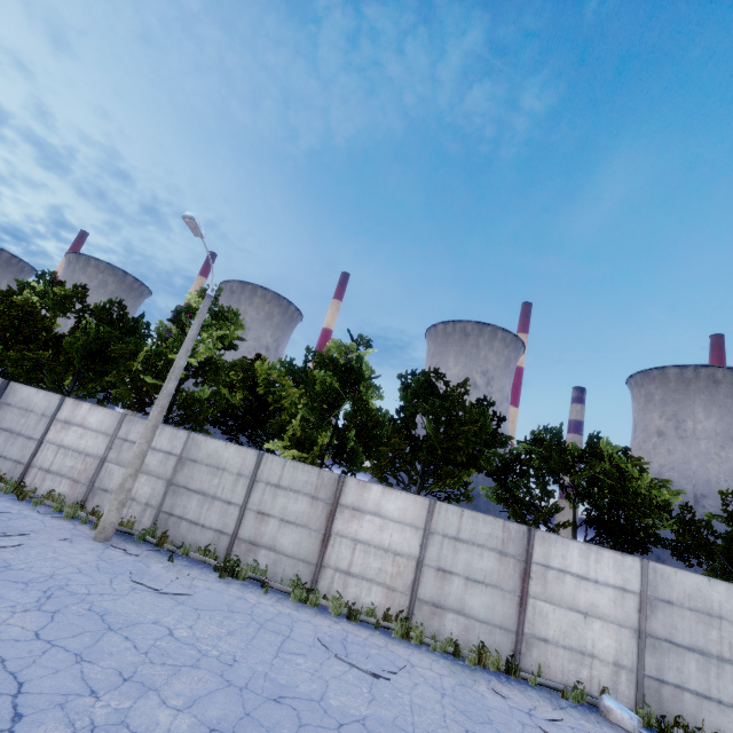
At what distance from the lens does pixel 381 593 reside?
1109cm

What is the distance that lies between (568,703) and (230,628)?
27.4 feet

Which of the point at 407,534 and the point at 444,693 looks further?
the point at 407,534

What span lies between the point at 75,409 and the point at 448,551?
15.2m

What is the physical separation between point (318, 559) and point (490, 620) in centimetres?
530

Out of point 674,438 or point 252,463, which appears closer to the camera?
point 252,463

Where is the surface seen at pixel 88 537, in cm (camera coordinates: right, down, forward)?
(-837, 516, 1105)

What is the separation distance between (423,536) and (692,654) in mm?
7398

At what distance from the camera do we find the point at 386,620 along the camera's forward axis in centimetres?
1071

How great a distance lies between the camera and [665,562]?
6400 centimetres

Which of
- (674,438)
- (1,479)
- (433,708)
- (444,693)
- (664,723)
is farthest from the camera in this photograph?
(674,438)

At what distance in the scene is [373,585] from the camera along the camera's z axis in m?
11.2

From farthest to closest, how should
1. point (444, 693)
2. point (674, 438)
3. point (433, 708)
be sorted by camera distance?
point (674, 438)
point (444, 693)
point (433, 708)

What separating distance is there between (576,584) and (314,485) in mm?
8283

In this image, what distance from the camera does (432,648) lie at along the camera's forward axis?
9867 mm

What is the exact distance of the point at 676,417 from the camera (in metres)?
76.2

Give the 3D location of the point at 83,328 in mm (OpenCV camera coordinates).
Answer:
(-14937, -2022, 19312)

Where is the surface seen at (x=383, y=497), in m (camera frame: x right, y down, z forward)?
(0.54, 4.29, 11.99)

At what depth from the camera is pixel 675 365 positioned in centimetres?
7844

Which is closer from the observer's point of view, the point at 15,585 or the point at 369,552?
the point at 15,585

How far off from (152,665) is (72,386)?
16419 mm

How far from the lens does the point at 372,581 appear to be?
1123 centimetres

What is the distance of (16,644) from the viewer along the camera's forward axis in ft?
18.6
